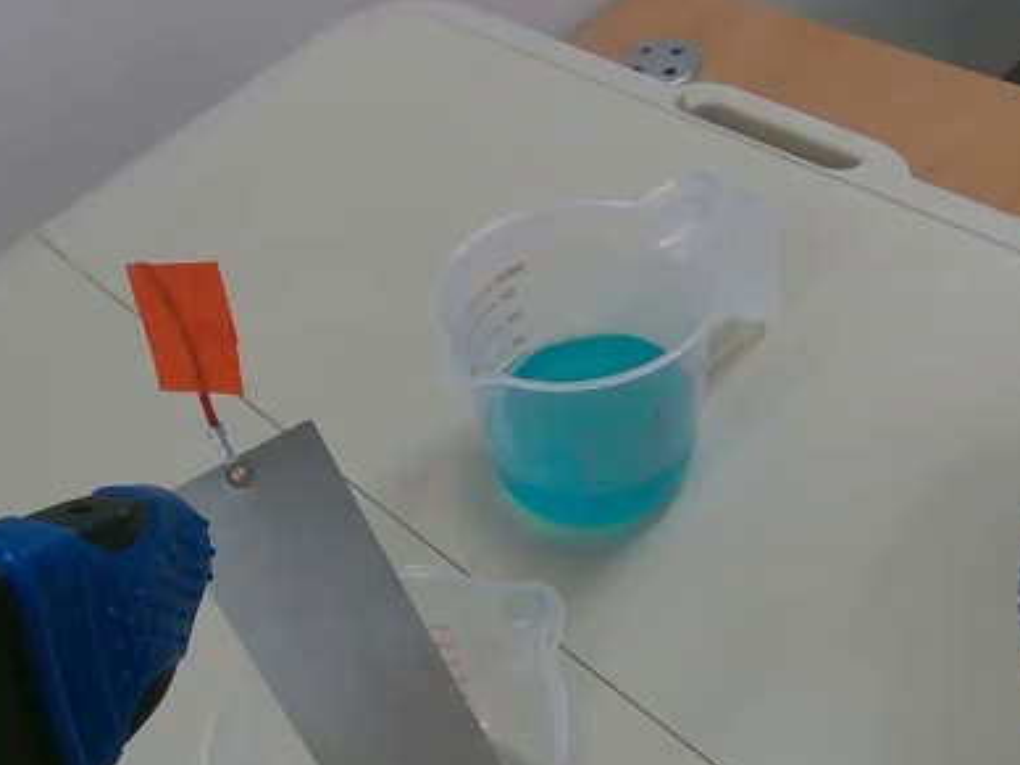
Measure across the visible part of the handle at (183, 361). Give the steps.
Real size ≈ 2.0 cm
Endpoints: (155, 369), (236, 347)
Size in pixels = √((236 - 155)² + (369 - 347)²) = 84 px
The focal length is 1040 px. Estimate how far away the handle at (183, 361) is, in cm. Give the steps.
Distance from the camera = focal length × real size / size in pixels = 1040 × 2.0 / 84 = 24.8 cm
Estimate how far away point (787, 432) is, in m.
0.392
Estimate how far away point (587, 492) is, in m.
0.359
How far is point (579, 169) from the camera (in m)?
0.506
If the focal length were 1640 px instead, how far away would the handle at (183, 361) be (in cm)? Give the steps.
Distance from the camera = focal length × real size / size in pixels = 1640 × 2.0 / 84 = 39.0 cm
